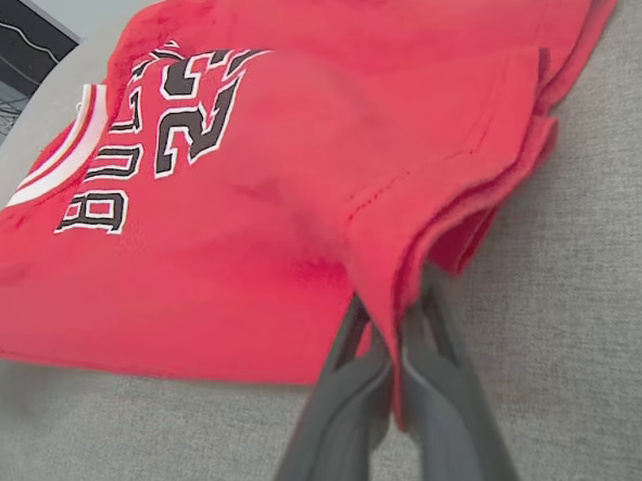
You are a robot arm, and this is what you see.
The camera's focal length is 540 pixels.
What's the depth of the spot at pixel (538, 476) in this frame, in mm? I'd say 143 mm.
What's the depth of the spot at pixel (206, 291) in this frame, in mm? I'd say 215 mm.
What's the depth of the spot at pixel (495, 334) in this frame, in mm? I'd say 162 mm.
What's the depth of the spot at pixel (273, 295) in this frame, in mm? I'd say 197 mm.
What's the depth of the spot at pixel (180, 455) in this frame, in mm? I'd say 237 mm.
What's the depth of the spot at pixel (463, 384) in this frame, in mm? I'd say 73 mm.
